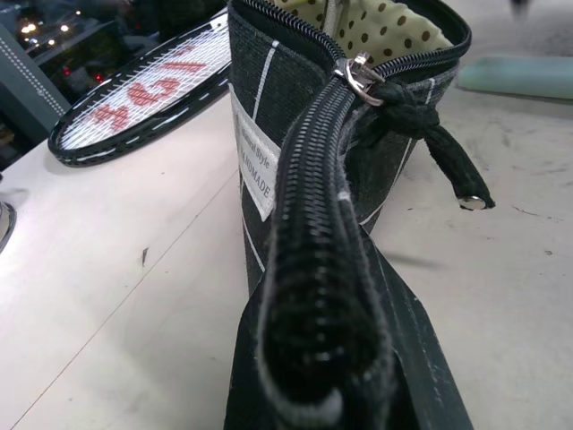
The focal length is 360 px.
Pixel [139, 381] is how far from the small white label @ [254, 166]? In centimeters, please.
About 11.7 centimeters

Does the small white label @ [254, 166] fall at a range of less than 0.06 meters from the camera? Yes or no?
No

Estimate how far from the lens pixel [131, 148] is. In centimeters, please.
About 35.4 centimeters

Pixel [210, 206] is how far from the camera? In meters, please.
About 0.243 meters

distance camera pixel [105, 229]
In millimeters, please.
About 272 millimeters

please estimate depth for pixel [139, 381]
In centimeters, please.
About 16.5 centimeters

